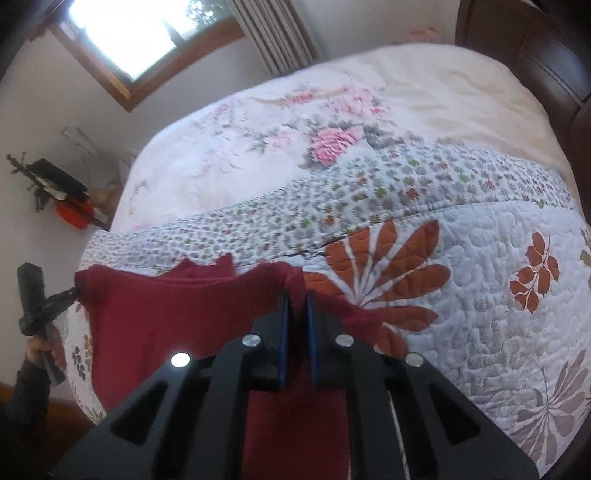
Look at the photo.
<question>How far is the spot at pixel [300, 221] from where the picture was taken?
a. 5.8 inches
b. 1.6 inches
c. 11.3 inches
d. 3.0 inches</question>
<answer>c</answer>
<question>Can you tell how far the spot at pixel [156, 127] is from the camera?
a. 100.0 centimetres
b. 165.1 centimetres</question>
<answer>b</answer>
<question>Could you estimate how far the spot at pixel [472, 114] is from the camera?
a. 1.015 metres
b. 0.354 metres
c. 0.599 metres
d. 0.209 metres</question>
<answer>b</answer>
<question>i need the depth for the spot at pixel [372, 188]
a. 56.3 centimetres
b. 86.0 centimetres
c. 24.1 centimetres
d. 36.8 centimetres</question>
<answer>c</answer>
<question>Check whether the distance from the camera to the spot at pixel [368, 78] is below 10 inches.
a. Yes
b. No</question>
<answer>b</answer>
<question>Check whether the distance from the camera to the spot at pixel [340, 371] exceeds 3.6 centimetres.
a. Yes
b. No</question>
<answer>a</answer>
